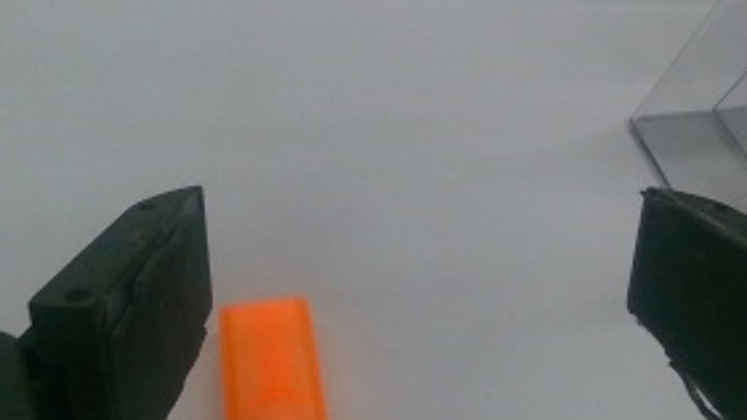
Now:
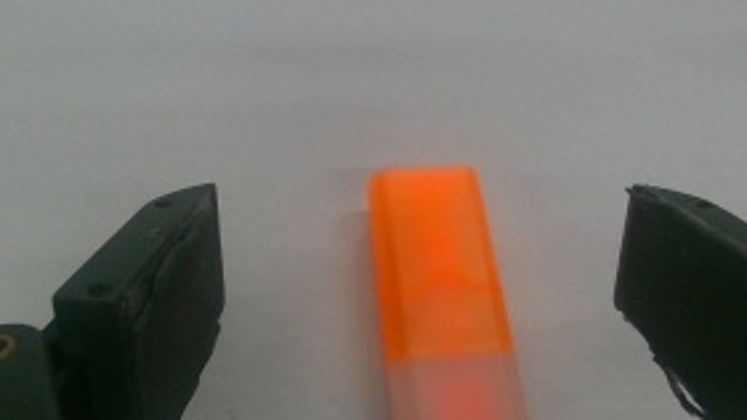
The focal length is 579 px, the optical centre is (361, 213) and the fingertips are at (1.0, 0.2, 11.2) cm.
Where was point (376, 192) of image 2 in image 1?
[223, 321]
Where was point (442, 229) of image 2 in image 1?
[275, 351]
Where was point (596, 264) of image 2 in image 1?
[419, 367]
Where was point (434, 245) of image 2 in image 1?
[267, 366]
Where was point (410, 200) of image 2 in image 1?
[249, 328]
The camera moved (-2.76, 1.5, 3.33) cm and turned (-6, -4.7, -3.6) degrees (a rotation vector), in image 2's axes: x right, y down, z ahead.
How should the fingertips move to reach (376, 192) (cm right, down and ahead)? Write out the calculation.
In image 1: (223, 321)
Lens distortion: small
Without the rotation = (223, 321) rotated by (6, 4.7, 3.6) degrees = (269, 251)
Parallax in x = 269 - 376 = -107 px
Pixels from centre = 269 - 361 = -92 px
Depth = (focal length * move right - pixels from centre * move ahead) / parallax = (579 * (-2.76) - (-92) * 3.33) / (-107) = (-1598.04 - (-306.36)) / (-107) = -1291.68 / (-107) = 12.1 cm
Right of the camera = (x - centre x) * depth / focal length = (376 - 361) * 12.1 / 579 = 0.3 cm
Down from the camera = (y - centre y) * depth / focal length = (192 - 213) * 12.1 / 579 = -0.4 cm
Offset = (right, down, depth) - fingertips = (0.3, -0.4, 12.1) - (1.0, 0.2, 11.2) = (-0.7, -0.6, 0.9) cm
Between the fingers? maybe
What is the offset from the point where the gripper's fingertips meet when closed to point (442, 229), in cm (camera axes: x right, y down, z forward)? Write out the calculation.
In image 1: (275, 351)
Lens distortion: small
Without the rotation = (275, 351) rotated by (6, 4.7, 3.6) degrees = (318, 283)
Parallax in x = 318 - 442 = -124 px
Pixels from centre = 318 - 361 = -43 px
Depth = (focal length * move right - pixels from centre * move ahead) / parallax = (579 * (-2.76) - (-43) * 3.33) / (-124) = (-1598.04 - (-143.19)) / (-124) = -1454.85 / (-124) = 11.7 cm
Right of the camera = (x - centre x) * depth / focal length = (442 - 361) * 11.7 / 579 = 1.6 cm
Down from the camera = (y - centre y) * depth / focal length = (229 - 213) * 11.7 / 579 = 0.3 cm
Offset = (right, down, depth) - fingertips = (1.6, 0.3, 11.7) - (1.0, 0.2, 11.2) = (0.6, 0.1, 0.5) cm
Between the fingers? maybe
